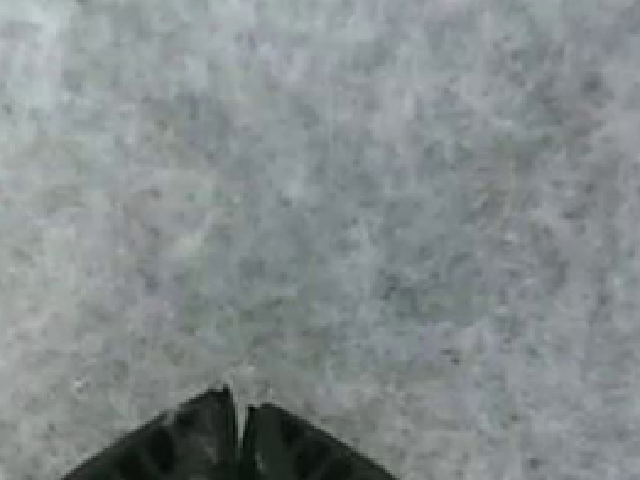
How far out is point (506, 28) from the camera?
0.376 feet

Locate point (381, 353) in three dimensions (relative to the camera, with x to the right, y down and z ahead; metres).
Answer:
(0.007, 0.013, 0.126)

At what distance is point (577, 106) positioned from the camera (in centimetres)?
11.8

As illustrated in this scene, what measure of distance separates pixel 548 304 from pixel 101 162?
0.05 metres

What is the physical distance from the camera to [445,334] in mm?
126

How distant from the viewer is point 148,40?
112mm

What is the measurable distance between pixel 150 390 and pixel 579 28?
0.199 feet

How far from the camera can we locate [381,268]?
0.401 ft

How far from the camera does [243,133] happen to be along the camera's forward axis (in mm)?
116

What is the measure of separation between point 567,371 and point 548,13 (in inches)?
1.62

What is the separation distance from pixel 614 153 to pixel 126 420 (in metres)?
0.06

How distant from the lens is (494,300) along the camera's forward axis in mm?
125

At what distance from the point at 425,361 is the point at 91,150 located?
44mm

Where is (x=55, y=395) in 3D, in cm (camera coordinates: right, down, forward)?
(-3.0, 1.7, 12.4)

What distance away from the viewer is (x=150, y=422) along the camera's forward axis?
0.404ft

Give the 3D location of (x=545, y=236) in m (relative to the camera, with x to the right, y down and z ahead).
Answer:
(0.025, 0.000, 0.123)

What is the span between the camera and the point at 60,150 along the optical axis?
0.11 metres
